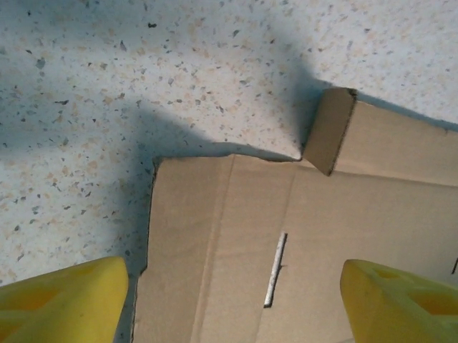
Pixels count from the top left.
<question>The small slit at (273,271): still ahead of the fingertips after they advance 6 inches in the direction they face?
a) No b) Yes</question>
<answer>a) No</answer>
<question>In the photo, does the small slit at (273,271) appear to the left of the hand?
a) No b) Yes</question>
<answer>a) No</answer>
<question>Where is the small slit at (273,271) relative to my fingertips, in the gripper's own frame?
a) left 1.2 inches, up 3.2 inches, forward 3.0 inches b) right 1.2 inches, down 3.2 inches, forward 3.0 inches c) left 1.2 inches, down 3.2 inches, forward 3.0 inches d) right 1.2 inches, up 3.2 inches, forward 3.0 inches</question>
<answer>b) right 1.2 inches, down 3.2 inches, forward 3.0 inches</answer>
